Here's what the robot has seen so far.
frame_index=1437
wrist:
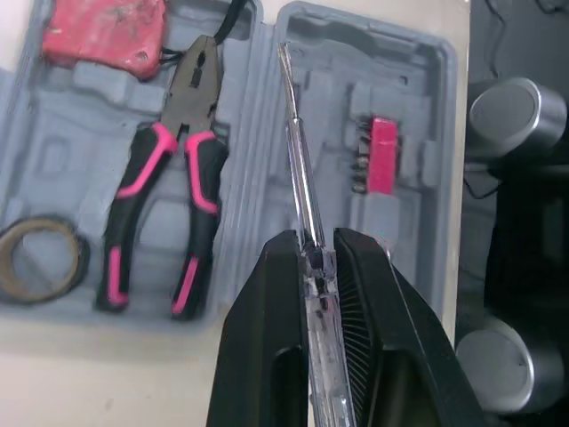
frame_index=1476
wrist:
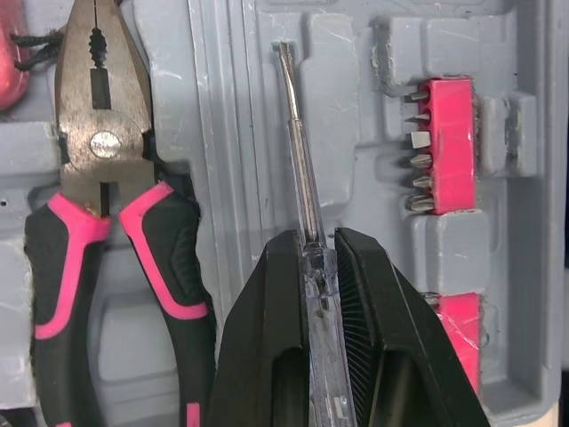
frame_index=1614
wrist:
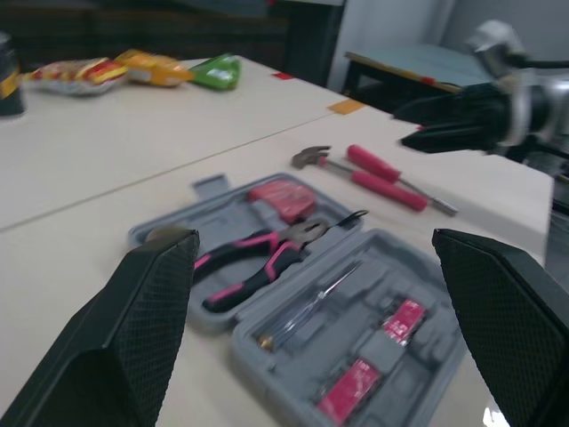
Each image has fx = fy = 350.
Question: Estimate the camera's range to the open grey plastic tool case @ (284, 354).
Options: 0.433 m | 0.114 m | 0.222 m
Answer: 0.222 m

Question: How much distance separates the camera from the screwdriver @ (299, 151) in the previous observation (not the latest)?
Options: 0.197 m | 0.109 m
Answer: 0.109 m

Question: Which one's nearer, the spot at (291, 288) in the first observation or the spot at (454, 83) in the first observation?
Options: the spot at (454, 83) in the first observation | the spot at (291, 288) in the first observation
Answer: the spot at (291, 288) in the first observation

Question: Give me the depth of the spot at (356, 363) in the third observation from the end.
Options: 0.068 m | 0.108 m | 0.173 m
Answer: 0.068 m

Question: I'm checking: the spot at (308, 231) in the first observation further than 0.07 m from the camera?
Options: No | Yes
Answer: Yes

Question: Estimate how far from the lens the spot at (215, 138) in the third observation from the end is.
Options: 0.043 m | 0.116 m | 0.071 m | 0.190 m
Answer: 0.190 m

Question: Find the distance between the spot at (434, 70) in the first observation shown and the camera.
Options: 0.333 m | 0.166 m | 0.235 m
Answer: 0.235 m

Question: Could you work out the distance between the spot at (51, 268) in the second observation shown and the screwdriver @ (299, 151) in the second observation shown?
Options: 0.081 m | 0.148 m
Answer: 0.081 m

